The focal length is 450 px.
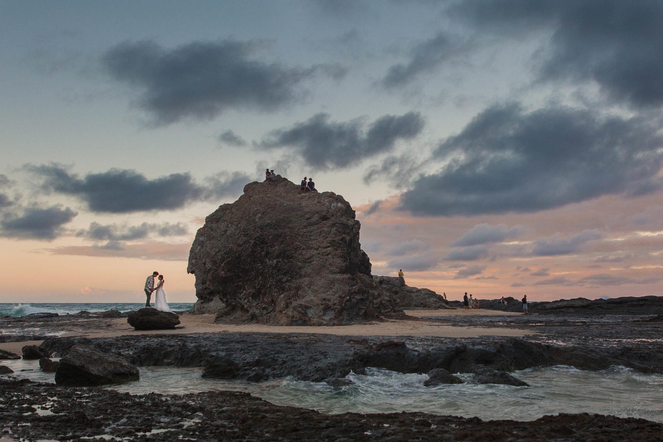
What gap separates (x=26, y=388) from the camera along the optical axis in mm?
7348

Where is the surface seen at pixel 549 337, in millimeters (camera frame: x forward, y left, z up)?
(13891, -6683, -3571)

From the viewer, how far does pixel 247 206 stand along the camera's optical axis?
67.6 ft

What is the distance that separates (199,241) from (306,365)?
64.2 ft

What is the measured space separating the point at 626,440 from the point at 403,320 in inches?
640

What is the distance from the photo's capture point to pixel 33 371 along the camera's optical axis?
9.35m

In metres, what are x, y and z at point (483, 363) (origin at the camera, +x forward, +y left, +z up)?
(9.39, -3.15, -2.95)

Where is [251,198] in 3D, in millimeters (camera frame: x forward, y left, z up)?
(21516, 3799, 1084)

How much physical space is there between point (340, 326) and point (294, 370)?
760cm

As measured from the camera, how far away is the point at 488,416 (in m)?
6.00

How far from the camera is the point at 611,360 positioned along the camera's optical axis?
9.95 metres

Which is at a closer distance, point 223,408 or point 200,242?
point 223,408

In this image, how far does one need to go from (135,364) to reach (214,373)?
2.82m

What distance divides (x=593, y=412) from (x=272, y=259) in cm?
1371

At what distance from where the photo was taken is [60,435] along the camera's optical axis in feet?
15.8

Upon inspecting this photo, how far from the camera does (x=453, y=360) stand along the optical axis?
9273 mm

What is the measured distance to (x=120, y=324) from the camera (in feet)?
61.6

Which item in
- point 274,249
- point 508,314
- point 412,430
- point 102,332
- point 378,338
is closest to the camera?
point 412,430

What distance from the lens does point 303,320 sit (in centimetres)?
1664

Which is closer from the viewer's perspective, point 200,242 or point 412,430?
point 412,430

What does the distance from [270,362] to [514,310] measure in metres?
38.9

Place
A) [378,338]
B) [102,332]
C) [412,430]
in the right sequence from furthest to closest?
[102,332] > [378,338] > [412,430]

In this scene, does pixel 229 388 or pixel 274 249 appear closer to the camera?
pixel 229 388
